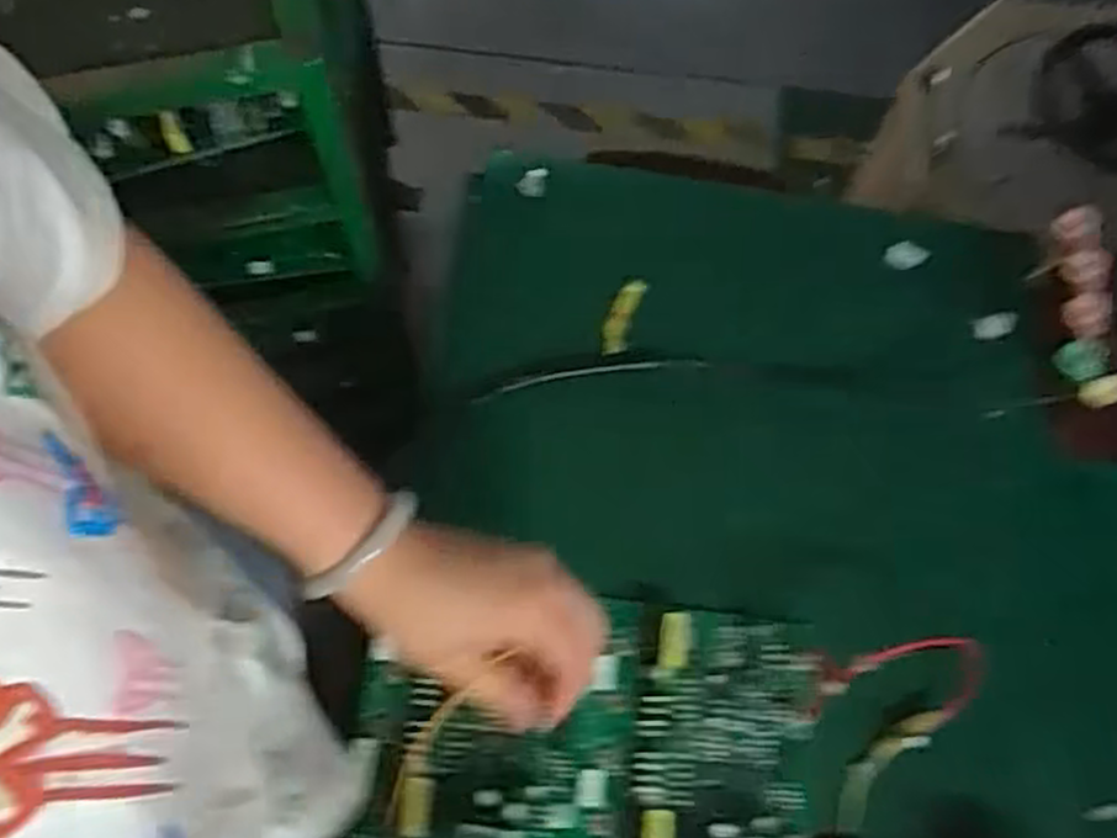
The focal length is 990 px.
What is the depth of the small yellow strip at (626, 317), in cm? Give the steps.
Opposite edges: (635, 278), (607, 356)
Real size ≈ 5.7 cm
Size in the image = sqrt((635 - 607)^2 + (356 - 278)^2) = 83 px
Depth = focal length * real size / size in the image = 990 * 5.7 / 83 = 68.0 cm
